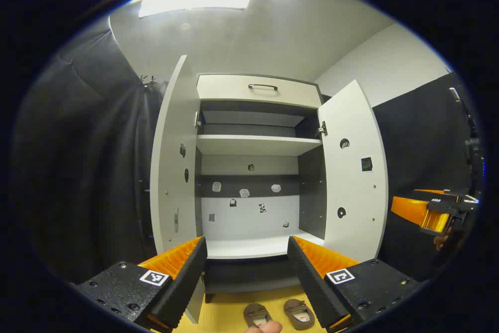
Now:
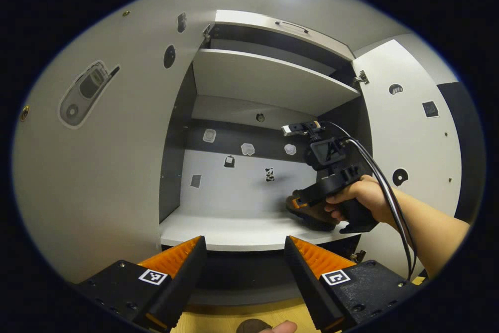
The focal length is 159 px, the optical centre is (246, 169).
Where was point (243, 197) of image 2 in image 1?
[245, 225]
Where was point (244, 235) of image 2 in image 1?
[244, 251]
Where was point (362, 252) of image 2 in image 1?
hidden
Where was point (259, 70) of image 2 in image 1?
[241, 143]
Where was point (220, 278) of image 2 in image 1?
[234, 279]
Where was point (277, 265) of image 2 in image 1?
[276, 267]
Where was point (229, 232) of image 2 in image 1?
[235, 250]
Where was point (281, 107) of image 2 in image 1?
[265, 155]
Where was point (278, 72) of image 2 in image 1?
[255, 142]
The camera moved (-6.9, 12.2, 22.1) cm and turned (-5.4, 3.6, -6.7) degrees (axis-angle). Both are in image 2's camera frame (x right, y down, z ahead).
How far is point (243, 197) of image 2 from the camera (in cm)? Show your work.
Same point in image 1: (245, 225)
Lens distortion: too large to triangulate
Estimated depth ≈ 51.2 cm
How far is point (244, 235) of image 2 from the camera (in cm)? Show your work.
Same point in image 1: (244, 251)
Lens distortion: too large to triangulate
Estimated depth ≈ 28.4 cm
